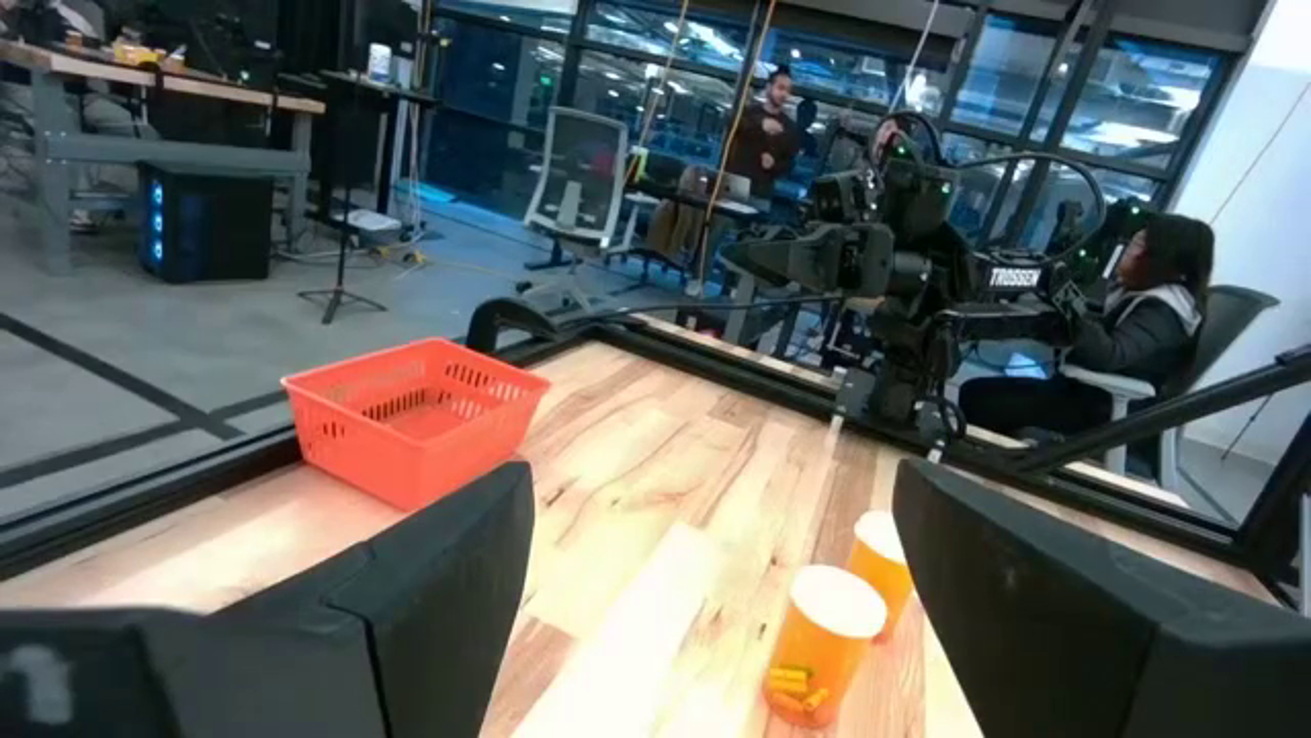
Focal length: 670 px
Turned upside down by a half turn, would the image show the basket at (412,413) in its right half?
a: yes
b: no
a
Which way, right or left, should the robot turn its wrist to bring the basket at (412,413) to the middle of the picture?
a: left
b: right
a
